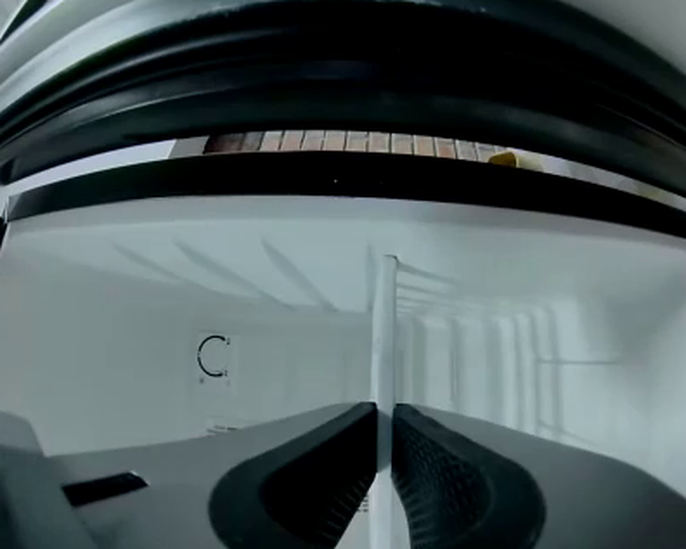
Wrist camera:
<question>Estimate the distance between the camera and the spot at (153, 246). Use cm. Leave out the unit.</question>
<answer>11.7</answer>
<question>Estimate the distance between the camera and the spot at (224, 319). Use cm. Leave out the unit.</question>
<answer>28.9</answer>
<question>Estimate the distance between the camera and the spot at (555, 454). Use cm. Leave out the unit.</question>
<answer>4.9</answer>
